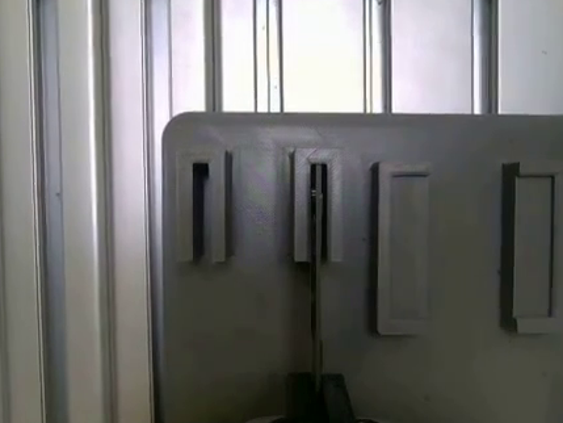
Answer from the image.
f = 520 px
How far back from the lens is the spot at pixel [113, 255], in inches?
7.3 inches.

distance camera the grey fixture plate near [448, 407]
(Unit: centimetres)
18.4 centimetres.

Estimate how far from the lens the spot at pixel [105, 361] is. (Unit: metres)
0.185 metres.

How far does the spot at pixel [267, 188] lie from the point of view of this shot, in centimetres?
18.2 centimetres.

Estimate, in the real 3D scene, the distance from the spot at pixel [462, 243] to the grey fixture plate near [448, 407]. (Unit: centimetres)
6.0 centimetres.

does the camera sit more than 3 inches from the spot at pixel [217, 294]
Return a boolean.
True

